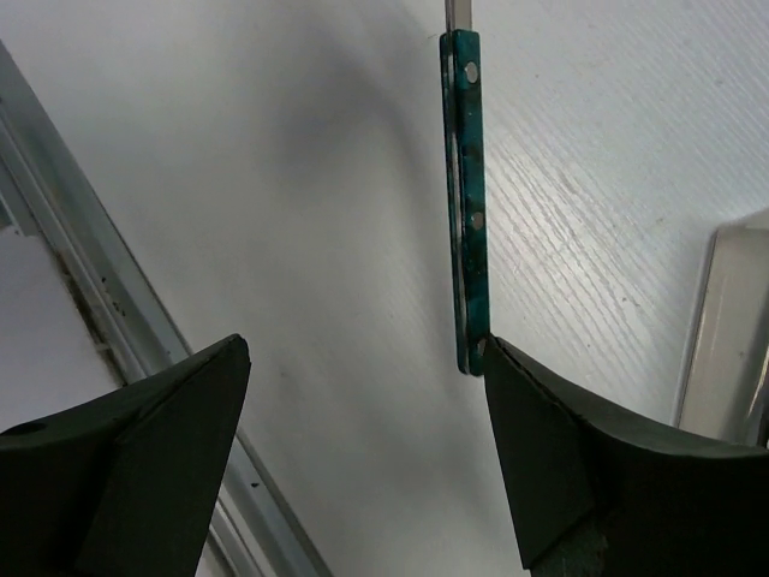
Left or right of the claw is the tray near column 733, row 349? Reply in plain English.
Pretty sure it's right.

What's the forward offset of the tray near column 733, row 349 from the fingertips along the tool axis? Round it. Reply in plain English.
3 centimetres from the fingertips.

